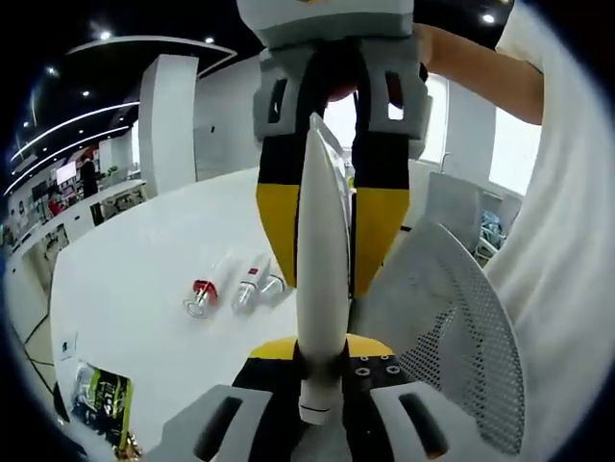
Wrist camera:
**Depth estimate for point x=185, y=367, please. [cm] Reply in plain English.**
Close to 18.4 cm.

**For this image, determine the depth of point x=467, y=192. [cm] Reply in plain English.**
Point x=467, y=192 sits about 102.2 cm away.

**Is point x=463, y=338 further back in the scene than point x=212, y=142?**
No.

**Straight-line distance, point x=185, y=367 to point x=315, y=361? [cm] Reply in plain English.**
Around 21.9 cm.

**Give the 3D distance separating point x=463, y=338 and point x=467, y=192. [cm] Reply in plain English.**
Somewhere around 131.6 cm.

